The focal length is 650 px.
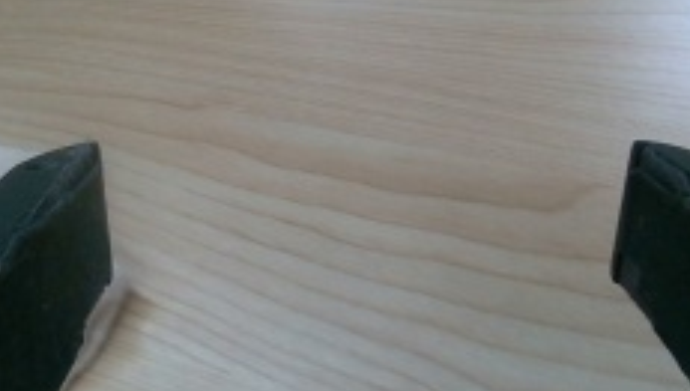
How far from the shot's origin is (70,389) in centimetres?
16.9

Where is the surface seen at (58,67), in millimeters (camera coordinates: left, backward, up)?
(122, -267, 55)

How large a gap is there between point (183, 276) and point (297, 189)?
0.043 metres

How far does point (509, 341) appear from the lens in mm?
160

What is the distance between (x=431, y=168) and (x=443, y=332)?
54 millimetres

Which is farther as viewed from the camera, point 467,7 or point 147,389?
point 467,7

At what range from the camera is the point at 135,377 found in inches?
6.64

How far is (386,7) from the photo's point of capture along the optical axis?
0.839 ft

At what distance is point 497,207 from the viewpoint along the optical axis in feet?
0.609

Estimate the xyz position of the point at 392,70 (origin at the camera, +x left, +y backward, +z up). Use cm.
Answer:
(-1.7, -23.0, 4.5)

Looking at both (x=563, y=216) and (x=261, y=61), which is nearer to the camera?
(x=563, y=216)

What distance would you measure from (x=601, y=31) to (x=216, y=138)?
13.9 centimetres

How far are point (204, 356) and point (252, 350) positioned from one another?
0.042 feet

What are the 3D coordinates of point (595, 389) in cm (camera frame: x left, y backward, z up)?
(-5.5, -15.0, -4.3)

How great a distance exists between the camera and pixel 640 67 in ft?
0.696

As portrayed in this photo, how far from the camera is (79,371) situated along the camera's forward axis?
171mm

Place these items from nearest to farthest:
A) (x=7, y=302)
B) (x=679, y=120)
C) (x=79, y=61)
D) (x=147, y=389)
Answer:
(x=7, y=302), (x=147, y=389), (x=679, y=120), (x=79, y=61)

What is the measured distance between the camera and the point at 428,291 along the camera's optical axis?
0.564 ft

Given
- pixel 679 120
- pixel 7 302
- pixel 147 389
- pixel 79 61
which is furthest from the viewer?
pixel 79 61

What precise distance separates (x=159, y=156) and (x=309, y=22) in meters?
0.084

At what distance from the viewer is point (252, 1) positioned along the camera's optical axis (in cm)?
27.5

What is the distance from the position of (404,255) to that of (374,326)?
23mm

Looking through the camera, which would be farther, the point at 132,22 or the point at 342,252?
the point at 132,22
